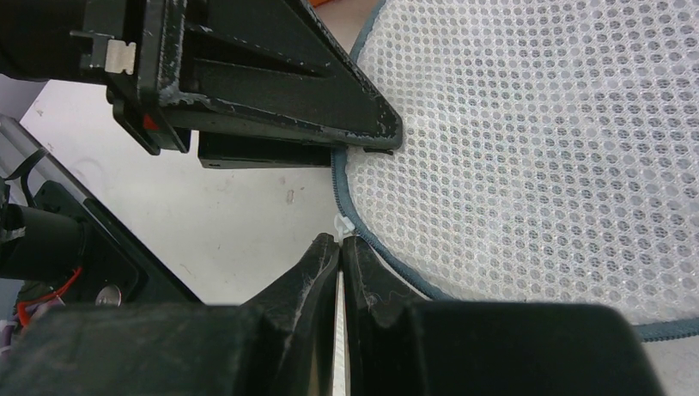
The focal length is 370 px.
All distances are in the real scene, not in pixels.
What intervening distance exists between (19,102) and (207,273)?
43.0 centimetres

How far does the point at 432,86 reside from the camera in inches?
5.65

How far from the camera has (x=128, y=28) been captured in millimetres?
104

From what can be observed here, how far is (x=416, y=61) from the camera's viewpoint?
0.148 meters

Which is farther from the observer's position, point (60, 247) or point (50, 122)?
point (50, 122)

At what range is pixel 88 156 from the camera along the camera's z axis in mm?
407

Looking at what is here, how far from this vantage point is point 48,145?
0.443 metres

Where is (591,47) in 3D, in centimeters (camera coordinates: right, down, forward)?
(8.5, -5.3, 12.9)

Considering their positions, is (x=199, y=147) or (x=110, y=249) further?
(x=110, y=249)

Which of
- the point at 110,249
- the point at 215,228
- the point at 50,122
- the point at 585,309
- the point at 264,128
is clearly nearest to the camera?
the point at 585,309

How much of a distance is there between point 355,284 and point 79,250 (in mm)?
354

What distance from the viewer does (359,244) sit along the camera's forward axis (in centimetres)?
12.7

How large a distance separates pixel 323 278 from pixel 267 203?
0.704 feet

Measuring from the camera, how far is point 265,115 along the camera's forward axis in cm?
11.8

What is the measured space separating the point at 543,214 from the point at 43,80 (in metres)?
0.185

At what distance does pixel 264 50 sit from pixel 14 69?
8.9 centimetres

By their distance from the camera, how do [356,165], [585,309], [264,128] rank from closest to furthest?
[585,309], [264,128], [356,165]

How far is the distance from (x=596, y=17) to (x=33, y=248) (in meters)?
0.410

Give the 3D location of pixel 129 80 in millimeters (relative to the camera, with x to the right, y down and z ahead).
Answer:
(-62, -33, 103)

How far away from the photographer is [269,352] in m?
0.045

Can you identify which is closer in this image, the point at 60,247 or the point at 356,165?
the point at 356,165

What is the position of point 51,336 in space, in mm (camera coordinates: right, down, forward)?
(-25, 12, 31)

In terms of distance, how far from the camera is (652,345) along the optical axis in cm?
19.0
